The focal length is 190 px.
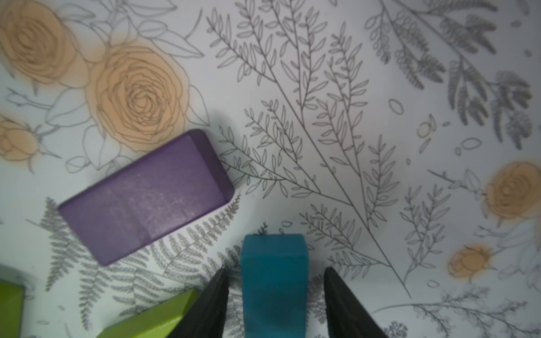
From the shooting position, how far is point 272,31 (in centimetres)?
7.3

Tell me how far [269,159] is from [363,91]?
0.05 m

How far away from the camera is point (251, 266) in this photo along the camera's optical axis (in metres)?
0.08

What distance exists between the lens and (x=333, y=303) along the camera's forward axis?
3.11 inches

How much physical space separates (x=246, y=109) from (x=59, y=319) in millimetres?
146

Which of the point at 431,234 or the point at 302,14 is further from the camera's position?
the point at 431,234

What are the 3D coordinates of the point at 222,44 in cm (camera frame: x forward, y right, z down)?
(7.4, -2.0, -4.6)

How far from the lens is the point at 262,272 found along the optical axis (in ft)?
0.26

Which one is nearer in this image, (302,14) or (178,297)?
(302,14)

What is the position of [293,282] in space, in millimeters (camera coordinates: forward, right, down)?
(80, 9, 44)

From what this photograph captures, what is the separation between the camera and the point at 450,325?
109mm

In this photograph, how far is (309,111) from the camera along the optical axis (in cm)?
8.0

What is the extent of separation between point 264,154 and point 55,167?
0.09 meters

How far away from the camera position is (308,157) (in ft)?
0.28

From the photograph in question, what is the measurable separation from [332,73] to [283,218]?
0.206ft

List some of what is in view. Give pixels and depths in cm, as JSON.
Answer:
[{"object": "purple block", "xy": [146, 196], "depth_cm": 7.3}]

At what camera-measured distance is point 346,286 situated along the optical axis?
79 millimetres
